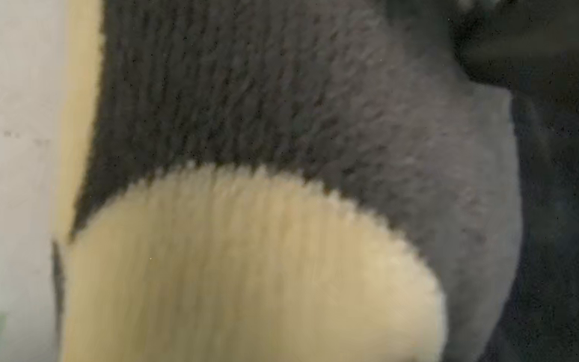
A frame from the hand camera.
[INFO] camera range to pixel <282, 0> (cm): 6.8
[INFO] pixel <426, 111> depth value (cm): 7.5
[INFO] more distant: pixel <293, 27> or pixel <25, 150>: pixel <25, 150>
